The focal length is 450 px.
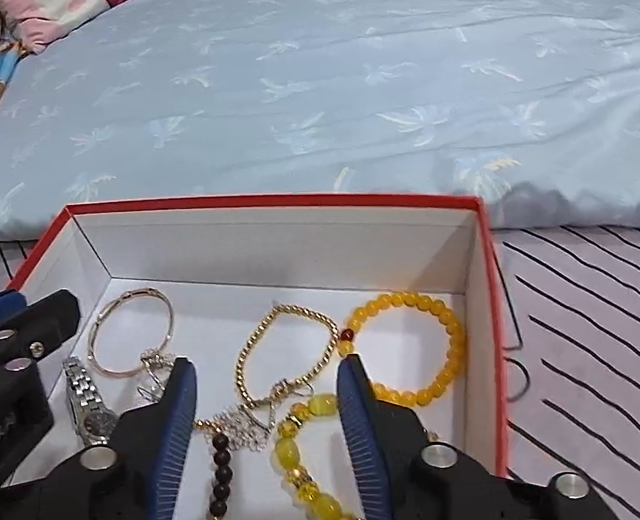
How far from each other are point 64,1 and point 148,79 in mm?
449

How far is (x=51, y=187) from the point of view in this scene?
12.01 inches

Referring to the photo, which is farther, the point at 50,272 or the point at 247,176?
the point at 247,176

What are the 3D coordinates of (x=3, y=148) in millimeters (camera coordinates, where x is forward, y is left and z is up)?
(375, 321, 117)

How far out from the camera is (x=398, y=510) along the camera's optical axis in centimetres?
7.0

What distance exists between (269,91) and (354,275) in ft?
0.63

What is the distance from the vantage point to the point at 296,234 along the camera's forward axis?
22.7cm

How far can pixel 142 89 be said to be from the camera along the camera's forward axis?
0.40 meters

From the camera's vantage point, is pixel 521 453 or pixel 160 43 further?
pixel 160 43

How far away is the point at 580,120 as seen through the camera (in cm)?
27.9

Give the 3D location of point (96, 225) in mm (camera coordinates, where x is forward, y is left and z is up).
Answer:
(246, 131, 21)

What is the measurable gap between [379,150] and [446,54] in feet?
0.53

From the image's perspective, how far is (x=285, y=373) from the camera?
0.22m

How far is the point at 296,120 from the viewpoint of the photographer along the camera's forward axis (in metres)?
0.32

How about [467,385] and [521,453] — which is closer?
[521,453]

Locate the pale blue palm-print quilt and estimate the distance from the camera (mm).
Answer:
(409, 59), 365 mm

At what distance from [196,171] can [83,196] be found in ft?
0.28

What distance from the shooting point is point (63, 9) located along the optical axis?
629mm
